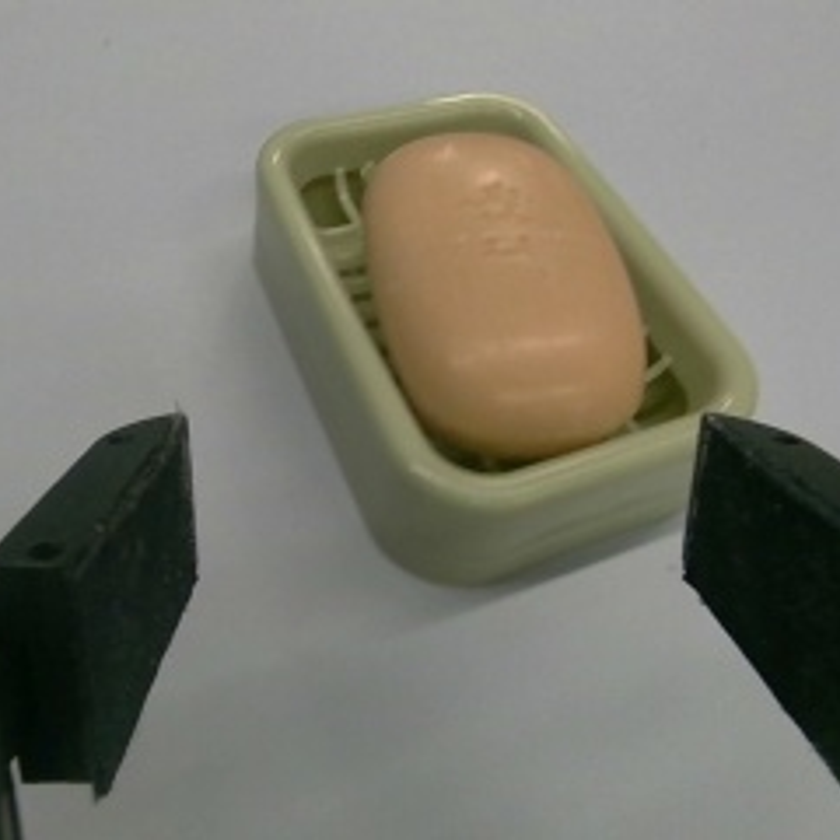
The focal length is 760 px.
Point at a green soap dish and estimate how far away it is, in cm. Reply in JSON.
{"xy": [470, 519], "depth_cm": 14.4}
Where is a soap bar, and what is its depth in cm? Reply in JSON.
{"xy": [505, 306], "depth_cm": 15.5}
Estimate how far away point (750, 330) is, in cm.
21.1
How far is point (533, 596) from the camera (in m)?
0.161
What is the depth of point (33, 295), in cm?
19.8
